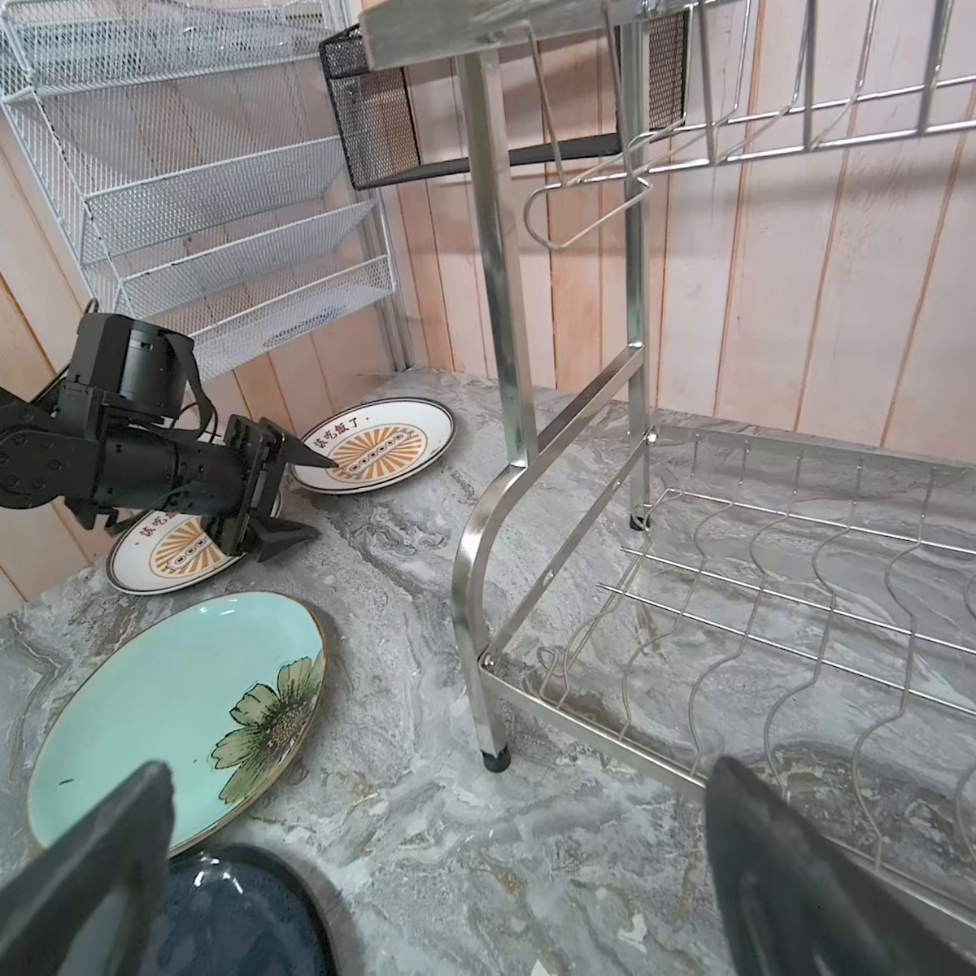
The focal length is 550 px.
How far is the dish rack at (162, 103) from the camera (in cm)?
53.1
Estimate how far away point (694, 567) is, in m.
0.410
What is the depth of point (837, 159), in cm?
43.8
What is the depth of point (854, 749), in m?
0.286
